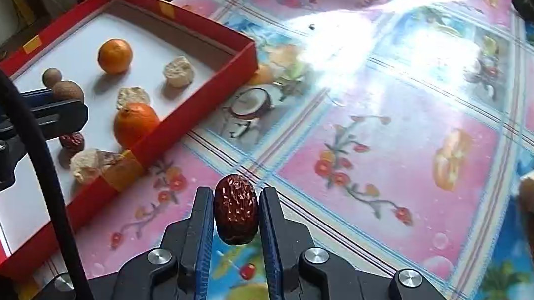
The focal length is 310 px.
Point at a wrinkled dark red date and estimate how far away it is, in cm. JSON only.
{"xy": [236, 207], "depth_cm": 11.2}
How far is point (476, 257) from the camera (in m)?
0.12
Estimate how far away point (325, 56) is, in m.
0.25
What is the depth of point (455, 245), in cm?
13.1
